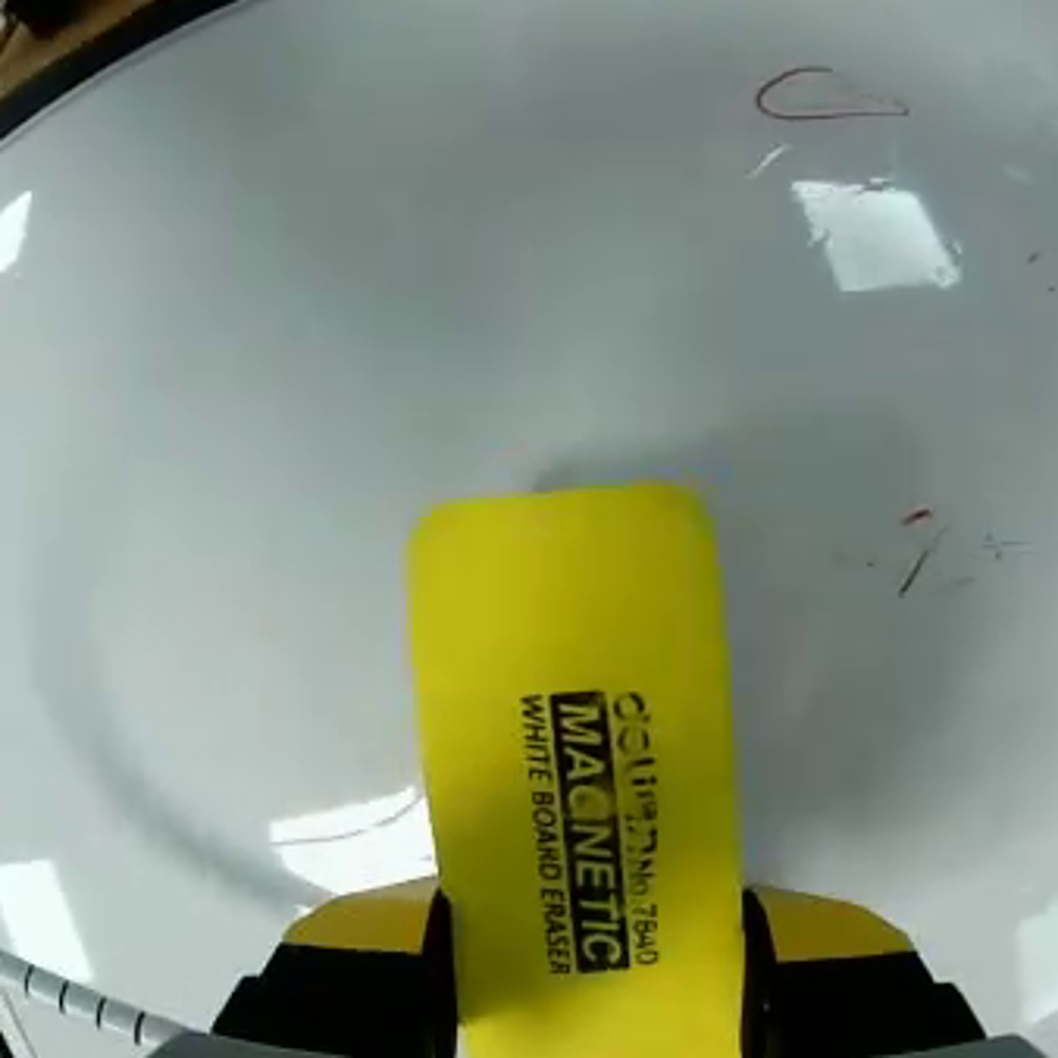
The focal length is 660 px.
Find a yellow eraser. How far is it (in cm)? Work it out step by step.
Position in the image: (564, 608)
Edges: (432, 815), (735, 795)
Apparent size = sqrt((735 - 432)^2 + (815 - 795)^2) = 304 px
Physical size ≈ 4.6 cm
Depth = focal length * physical size / apparent size = 660 * 4.6 / 304 = 10.0 cm
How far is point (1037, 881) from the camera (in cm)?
14.5
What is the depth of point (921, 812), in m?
0.146
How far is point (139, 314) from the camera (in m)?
0.154
